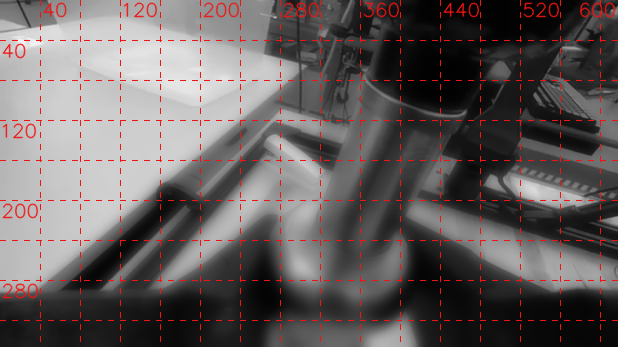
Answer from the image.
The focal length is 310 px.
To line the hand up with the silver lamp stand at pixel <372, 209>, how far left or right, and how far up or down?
right 0.003 m, up 0.025 m
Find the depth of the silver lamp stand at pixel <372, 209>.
about 0.069 m
